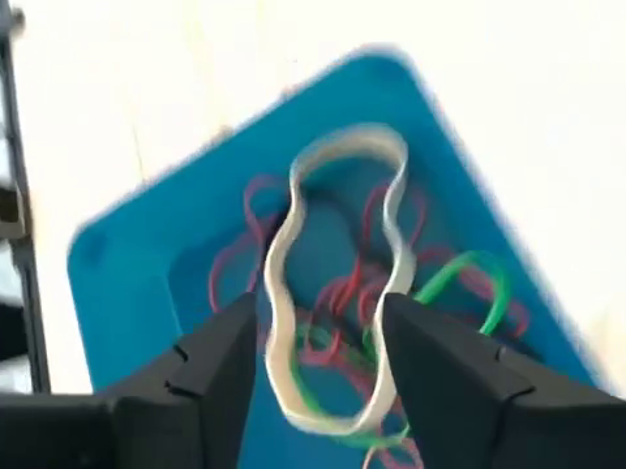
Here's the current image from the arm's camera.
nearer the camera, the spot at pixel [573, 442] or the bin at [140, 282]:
the spot at pixel [573, 442]
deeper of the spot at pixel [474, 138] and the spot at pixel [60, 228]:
the spot at pixel [60, 228]
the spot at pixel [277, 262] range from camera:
208 millimetres
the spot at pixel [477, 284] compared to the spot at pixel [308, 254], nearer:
the spot at pixel [477, 284]
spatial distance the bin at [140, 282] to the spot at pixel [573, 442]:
228 millimetres
